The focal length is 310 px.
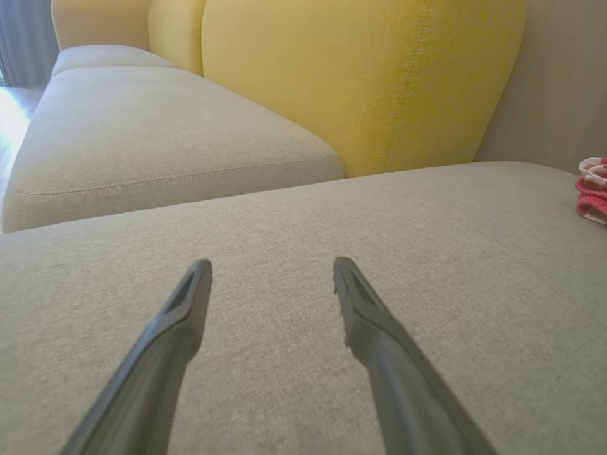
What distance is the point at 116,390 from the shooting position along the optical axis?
0.056m

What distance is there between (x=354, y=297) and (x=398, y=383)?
2.5 centimetres

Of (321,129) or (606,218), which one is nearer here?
(606,218)

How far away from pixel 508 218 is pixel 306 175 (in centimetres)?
32.2

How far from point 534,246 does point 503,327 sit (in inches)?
4.85

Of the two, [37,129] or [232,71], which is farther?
[232,71]

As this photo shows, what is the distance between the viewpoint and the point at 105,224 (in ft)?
0.826

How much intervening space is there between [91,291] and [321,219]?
18.7cm

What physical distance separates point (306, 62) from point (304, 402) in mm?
737

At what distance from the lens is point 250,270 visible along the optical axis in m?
0.206

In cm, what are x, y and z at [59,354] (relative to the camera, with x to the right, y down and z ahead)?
(-12.0, 6.3, 13.6)

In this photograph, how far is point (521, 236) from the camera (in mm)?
289

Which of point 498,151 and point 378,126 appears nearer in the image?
point 378,126

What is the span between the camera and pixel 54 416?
4.43 inches

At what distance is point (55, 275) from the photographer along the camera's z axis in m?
0.185

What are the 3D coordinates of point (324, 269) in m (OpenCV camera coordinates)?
(0.014, 0.029, 0.215)

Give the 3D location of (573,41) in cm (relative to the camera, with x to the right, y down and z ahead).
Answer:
(48.1, -33.3, 58.5)

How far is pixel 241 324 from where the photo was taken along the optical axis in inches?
6.55

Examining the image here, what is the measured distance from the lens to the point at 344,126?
2.126ft

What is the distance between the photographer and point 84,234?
9.19 inches

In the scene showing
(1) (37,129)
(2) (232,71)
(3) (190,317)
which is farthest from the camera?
(2) (232,71)

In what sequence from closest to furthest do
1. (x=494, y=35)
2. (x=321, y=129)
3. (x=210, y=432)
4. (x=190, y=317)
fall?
(x=190, y=317), (x=210, y=432), (x=494, y=35), (x=321, y=129)

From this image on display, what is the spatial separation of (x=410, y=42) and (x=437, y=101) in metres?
0.116
